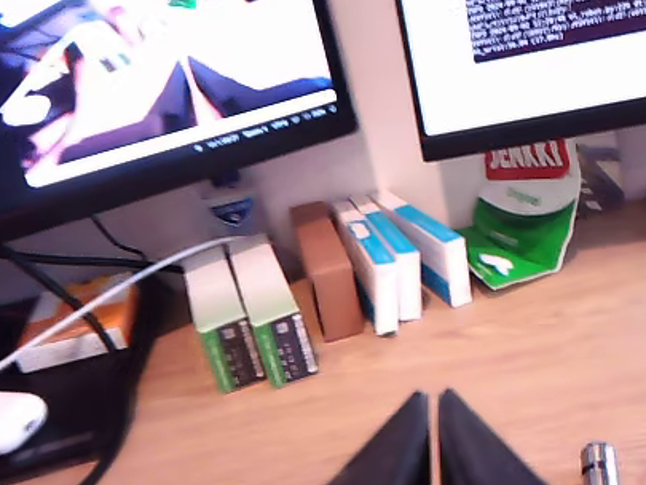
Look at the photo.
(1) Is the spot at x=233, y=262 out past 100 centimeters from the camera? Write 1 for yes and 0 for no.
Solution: 0
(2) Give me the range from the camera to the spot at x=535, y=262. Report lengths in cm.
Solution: approx. 53.5 centimeters
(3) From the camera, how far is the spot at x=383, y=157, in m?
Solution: approx. 0.618 meters
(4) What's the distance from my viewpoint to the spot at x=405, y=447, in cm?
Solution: approx. 10.5 centimeters
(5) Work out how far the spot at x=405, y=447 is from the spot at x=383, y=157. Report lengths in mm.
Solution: approx. 525 millimeters
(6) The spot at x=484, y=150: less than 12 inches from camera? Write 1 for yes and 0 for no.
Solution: 0
